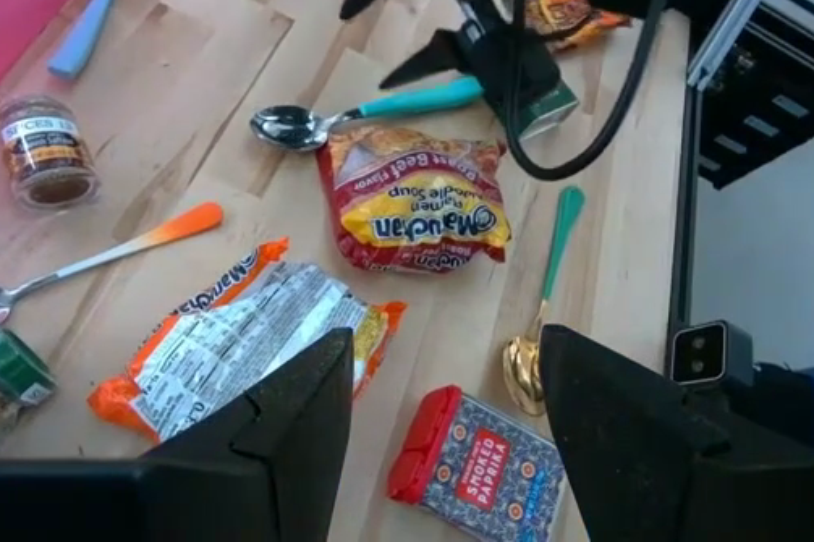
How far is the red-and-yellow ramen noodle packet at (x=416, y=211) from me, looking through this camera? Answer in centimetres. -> about 32.8 centimetres
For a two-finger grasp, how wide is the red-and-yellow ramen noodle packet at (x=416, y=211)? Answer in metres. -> about 0.117 metres
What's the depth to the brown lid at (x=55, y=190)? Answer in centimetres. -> about 28.1 centimetres
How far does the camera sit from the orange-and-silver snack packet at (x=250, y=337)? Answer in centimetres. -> about 27.0 centimetres
